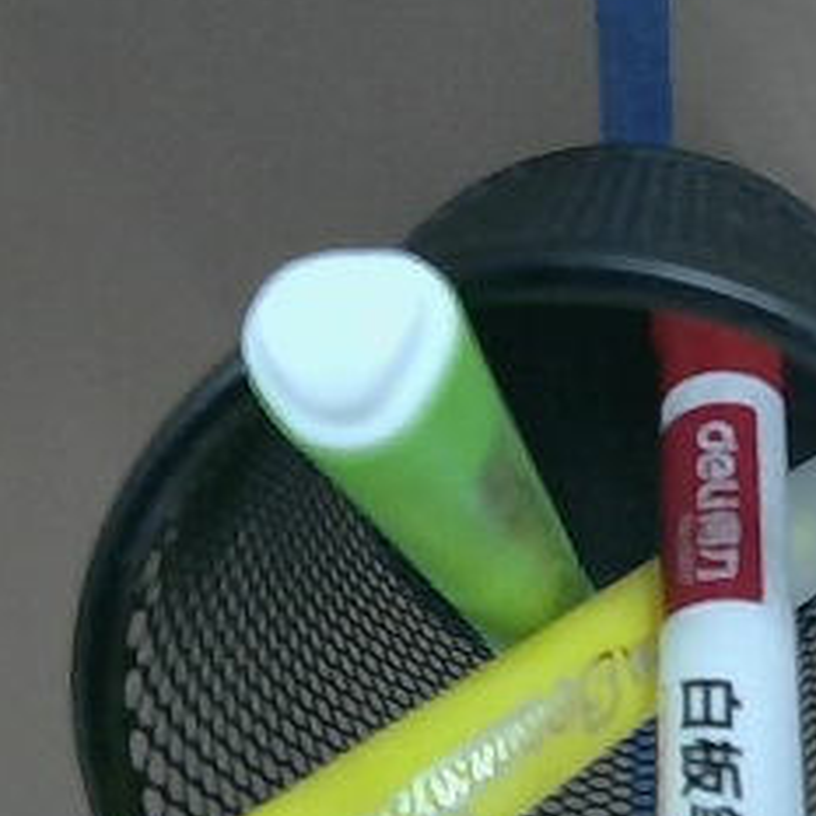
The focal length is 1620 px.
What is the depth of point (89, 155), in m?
0.22
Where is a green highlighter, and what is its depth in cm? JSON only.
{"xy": [362, 355], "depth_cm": 10.8}
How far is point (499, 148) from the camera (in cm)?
22.2
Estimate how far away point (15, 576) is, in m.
0.24
